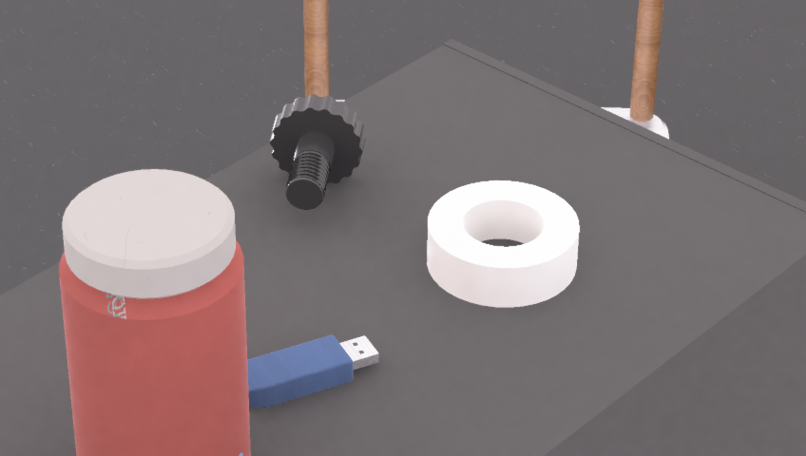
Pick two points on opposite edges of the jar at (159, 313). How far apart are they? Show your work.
True size ≈ 5.9 cm
Edge pixels: (63, 317), (245, 310)
Apparent size = √((245 - 63)² + (317 - 310)²) = 182 px
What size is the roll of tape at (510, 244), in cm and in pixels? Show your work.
True size ≈ 5.8 cm
Edge pixels: (428, 242), (577, 246)
Apparent size = √((577 - 428)² + (246 - 242)²) = 149 px
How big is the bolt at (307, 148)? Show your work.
True size ≈ 3.8 cm
Edge pixels: (285, 170), (350, 109)
Apparent size = √((350 - 285)² + (170 - 109)²) = 89 px
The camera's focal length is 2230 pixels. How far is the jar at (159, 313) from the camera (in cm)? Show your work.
Depth = focal length · true size / apparent size = 2230 · 5.9 / 182 = 72.3 cm
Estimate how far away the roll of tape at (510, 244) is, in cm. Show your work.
Depth = focal length · true size / apparent size = 2230 · 5.8 / 149 = 86.8 cm
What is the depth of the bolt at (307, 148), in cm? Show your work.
Depth = focal length · true size / apparent size = 2230 · 3.8 / 89 = 95.2 cm
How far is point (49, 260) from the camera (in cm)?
313.6
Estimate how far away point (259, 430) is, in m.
0.80
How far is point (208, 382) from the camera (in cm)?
72.6
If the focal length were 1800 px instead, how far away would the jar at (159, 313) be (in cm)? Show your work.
Depth = focal length · true size / apparent size = 1800 · 5.9 / 182 = 58.4 cm
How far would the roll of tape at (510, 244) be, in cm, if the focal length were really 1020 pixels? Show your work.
Depth = focal length · true size / apparent size = 1020 · 5.8 / 149 = 39.7 cm
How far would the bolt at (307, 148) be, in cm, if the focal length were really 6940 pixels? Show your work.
Depth = focal length · true size / apparent size = 6940 · 3.8 / 89 = 296.3 cm
